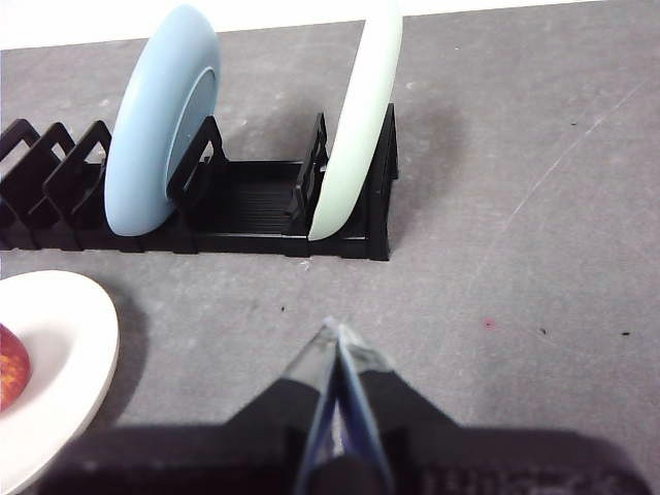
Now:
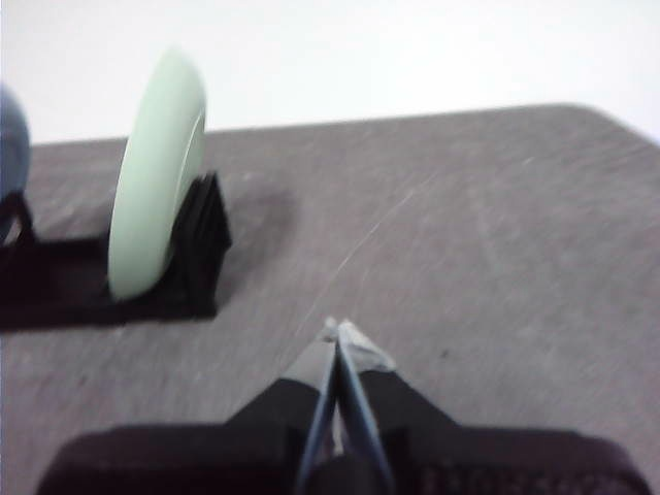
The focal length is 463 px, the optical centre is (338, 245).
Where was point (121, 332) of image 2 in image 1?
[308, 263]
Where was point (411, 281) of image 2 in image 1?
[595, 240]
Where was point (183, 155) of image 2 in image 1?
[381, 119]
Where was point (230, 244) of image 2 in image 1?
[398, 176]
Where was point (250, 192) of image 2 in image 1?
[413, 107]
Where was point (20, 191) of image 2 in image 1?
[212, 116]
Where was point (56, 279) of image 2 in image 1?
[245, 201]
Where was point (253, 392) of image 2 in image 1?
[430, 343]
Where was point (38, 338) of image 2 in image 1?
[240, 260]
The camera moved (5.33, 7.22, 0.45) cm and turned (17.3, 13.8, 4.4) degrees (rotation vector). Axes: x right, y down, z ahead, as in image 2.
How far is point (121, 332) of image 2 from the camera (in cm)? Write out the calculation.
Match in image 1: (308, 263)
Lens distortion: small
Without the rotation = (308, 263) rotated by (-17.3, -13.8, -4.4) degrees = (193, 422)
Shift in y = 422 − 332 = 90 px
Pixels from centre = 422 − 245 = 177 px
Depth = (focal length × move down − pixels from centre × move ahead) ÷ shift = (463 × 7.22 − 177 × 0.45) ÷ 90 = (3342.86 − 79.65) ÷ 90 = 3263.21 ÷ 90 = 36.3 cm
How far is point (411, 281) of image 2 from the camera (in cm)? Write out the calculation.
Match in image 1: (595, 240)
Lens distortion: small
Without the rotation = (595, 240) rotated by (-17.3, -13.8, -4.4) degrees = (474, 363)
Shift in y = 363 − 281 = 82 px
Pixels from centre = 363 − 245 = 118 px
Depth = (focal length × move down − pixels from centre × move ahead) ÷ shift = (463 × 7.22 − 118 × 0.45) ÷ 82 = (3342.86 − 53.1) ÷ 82 = 3289.76 ÷ 82 = 40.1 cm
